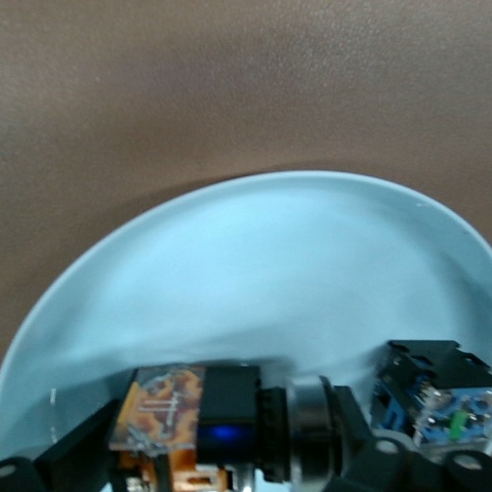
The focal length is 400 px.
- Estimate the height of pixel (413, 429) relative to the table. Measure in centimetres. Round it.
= 3
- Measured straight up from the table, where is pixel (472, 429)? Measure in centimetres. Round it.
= 3
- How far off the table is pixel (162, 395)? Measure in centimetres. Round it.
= 2
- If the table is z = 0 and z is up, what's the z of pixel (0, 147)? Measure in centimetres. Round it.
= 0
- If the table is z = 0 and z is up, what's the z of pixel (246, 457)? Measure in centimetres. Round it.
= 4
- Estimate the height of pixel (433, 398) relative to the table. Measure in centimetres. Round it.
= 3
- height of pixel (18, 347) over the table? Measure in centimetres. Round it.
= 2
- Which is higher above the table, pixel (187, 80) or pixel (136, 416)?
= pixel (136, 416)
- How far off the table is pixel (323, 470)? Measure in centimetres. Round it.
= 4
